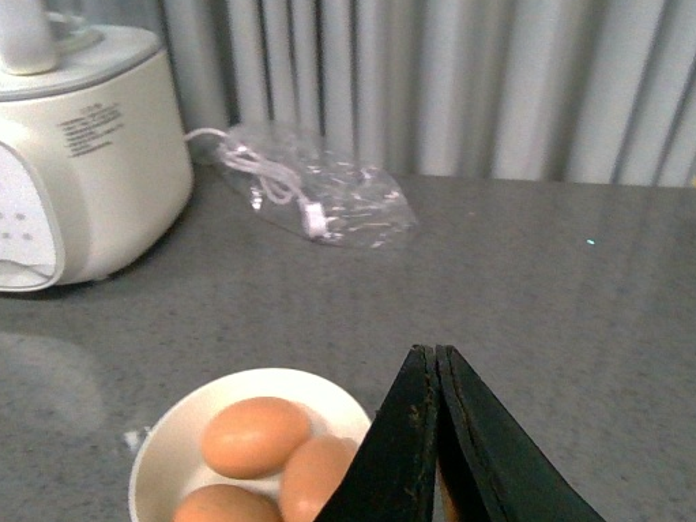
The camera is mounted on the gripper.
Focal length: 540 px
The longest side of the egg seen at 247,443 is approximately 58 mm.
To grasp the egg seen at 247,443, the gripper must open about 41 mm.
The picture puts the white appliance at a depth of 374 mm.
